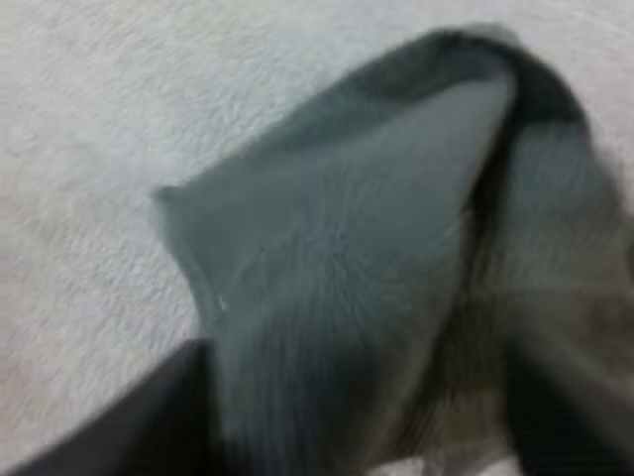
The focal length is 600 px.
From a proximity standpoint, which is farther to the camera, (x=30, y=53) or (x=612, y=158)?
(x=30, y=53)

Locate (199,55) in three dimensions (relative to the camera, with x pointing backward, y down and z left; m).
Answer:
(-0.381, -0.121, 0.078)

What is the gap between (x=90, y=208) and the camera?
1.248 feet

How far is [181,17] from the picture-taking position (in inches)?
15.33

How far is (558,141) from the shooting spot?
0.236 m

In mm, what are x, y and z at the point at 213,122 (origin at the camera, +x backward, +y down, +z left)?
(-370, -77, 68)

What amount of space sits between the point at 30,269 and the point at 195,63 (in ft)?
0.544

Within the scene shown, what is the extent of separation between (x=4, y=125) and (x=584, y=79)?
14.26 inches

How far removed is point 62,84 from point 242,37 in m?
0.128

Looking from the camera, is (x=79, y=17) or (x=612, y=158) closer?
(x=612, y=158)

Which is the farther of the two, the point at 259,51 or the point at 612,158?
the point at 259,51

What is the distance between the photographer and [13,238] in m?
0.390

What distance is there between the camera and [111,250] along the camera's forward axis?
0.371 metres

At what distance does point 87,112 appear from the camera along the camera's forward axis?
1.295ft

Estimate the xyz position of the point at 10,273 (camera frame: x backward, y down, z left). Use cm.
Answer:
(-38.6, 1.6, 19.9)

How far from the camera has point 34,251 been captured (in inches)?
15.15

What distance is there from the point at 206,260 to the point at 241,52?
153 mm

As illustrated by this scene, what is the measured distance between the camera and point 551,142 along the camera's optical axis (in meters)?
0.234

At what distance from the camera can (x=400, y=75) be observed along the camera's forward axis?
0.295 meters

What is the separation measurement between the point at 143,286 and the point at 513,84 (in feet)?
0.769

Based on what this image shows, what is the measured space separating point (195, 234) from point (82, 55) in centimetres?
18.9
